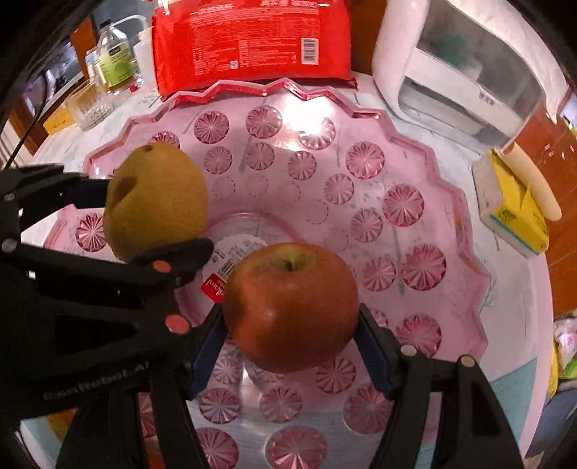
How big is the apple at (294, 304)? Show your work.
Actual size ≈ 6.1 cm
Edges: (227, 326), (356, 285)
Size in pixels = √((356 − 227)² + (326 − 285)²) = 135 px
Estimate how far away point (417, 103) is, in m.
0.214
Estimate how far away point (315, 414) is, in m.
0.088
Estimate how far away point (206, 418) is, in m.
0.085
